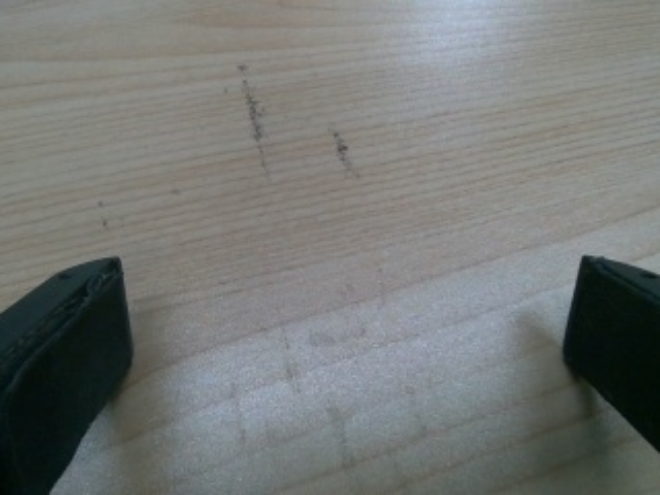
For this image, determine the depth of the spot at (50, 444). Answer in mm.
60 millimeters
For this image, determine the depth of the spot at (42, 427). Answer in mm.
58 millimeters
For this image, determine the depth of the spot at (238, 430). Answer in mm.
88 millimeters
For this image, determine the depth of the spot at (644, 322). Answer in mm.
72 millimeters
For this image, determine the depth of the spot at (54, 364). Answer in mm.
60 millimeters
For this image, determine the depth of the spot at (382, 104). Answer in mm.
128 millimeters
